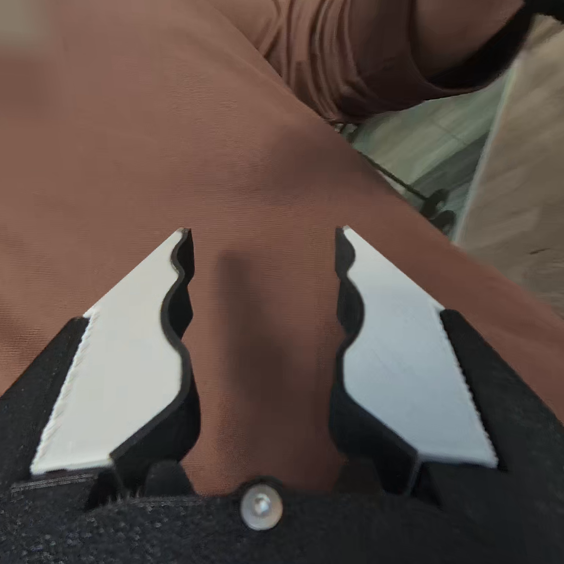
Question: Check: the point at 416,405 nearer than 0.03 m to camera? (Y/N)
Answer: N

Question: How far from the camera would you say the point at 412,326 is?
Answer: Close to 0.091 m.

Question: What is the true 3D distance from the point at 412,326 to the point at 453,333?
Answer: The distance is about 0.009 m.

Question: Under 0.11 m from the camera, the point at 316,134? (Y/N)
Answer: N

